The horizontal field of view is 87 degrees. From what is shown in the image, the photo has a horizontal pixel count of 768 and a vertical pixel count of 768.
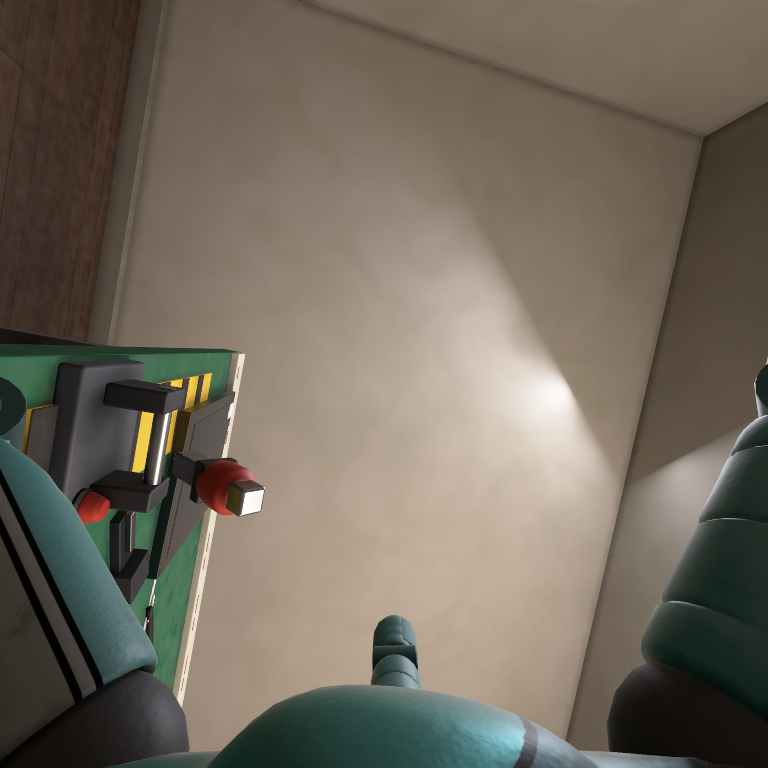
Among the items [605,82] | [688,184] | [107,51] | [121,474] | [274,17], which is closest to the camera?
[121,474]

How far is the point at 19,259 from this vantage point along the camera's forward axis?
1219 mm

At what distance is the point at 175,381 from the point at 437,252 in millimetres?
1511

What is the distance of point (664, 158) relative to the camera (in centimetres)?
201.5

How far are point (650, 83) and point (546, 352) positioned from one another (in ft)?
4.054

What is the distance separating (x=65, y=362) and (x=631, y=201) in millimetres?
2406

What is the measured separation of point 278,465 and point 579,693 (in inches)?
79.37

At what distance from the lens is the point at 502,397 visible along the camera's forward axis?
6.508ft

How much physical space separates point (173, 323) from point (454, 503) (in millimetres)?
1525

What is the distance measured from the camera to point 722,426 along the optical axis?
5.517ft

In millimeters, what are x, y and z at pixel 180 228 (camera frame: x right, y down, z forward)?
(-854, -652, 1701)

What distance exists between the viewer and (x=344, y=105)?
1.762 m

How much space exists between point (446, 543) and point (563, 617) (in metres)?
0.788

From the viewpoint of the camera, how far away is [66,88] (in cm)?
127.9

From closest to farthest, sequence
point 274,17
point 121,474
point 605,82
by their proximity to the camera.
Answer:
point 121,474 → point 274,17 → point 605,82

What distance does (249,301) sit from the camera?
5.796 ft

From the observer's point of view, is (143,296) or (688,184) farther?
(688,184)

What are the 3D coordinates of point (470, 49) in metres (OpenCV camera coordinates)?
(0.380, -1.469, 1.781)

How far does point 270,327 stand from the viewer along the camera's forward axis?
1.789 m

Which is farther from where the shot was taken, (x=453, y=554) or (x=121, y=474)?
(x=453, y=554)

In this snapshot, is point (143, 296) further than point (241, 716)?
No

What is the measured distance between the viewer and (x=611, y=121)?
195.7 centimetres

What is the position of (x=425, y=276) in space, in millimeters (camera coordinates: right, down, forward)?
(192, -498, 1877)
